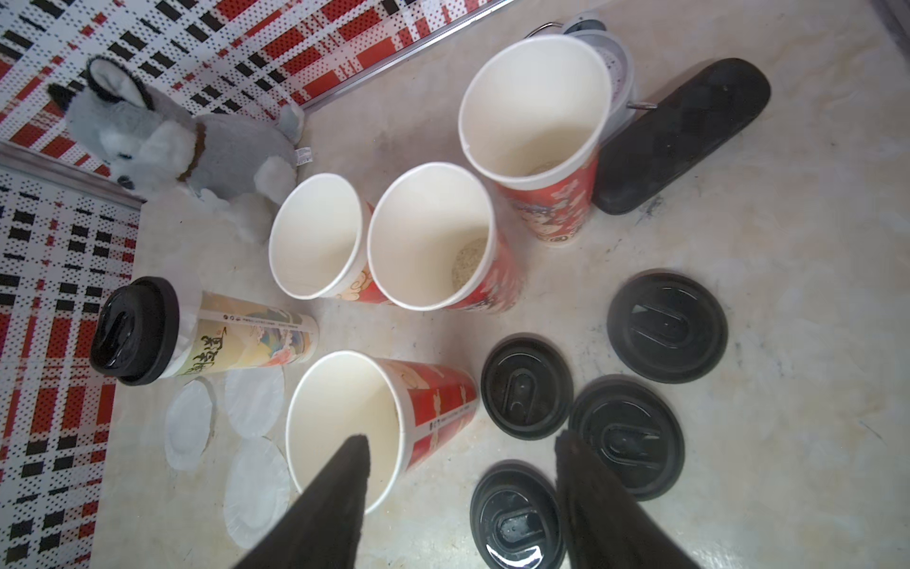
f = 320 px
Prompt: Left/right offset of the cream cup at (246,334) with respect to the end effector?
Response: 224 mm to the left

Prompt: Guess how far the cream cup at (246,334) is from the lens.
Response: approx. 333 mm

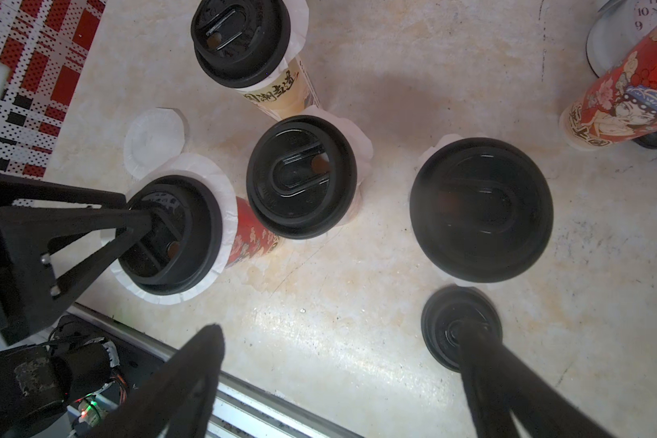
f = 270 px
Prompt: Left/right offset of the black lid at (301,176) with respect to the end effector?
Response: 28 mm to the left

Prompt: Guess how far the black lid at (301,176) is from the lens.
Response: approx. 198 mm

